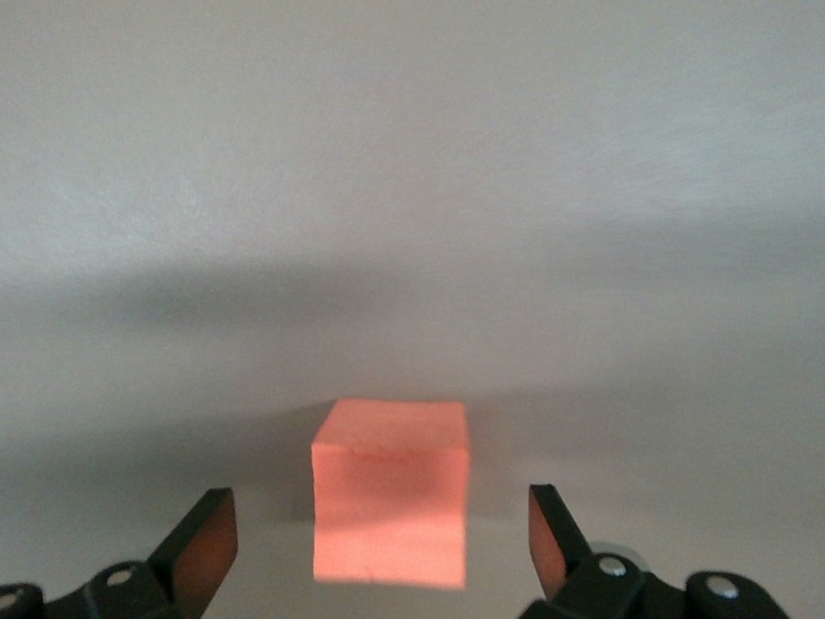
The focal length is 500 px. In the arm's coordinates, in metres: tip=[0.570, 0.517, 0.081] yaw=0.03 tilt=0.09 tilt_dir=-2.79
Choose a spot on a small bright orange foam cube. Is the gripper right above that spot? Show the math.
Small bright orange foam cube: at (391, 493)
Where the gripper would land: (391, 462)
Gap right in the image ≈ 0.000 m
Gap up in the image ≈ -0.012 m
Image right, in the arm's axes = (cos(yaw), sin(yaw)) = (cos(0.03), sin(0.03)) = (1.000, 0.030)
Image up, in the arm's axes = (-sin(yaw), cos(yaw)) = (-0.030, 1.000)
Move = gap right × image right + gap up × image up = 0.000 × (1.000, 0.030) + (-0.012) × (-0.030, 1.000) = (0.000, -0.012) m
Target = tip + move = (0.570, 0.517) + (0.000, -0.012) = (0.570, 0.505) m
Distance to move = √(0.000² + (-0.012)²) = 0.012 m
Lined up (within 0.02 m)? 0.012 < 0.02, so yes
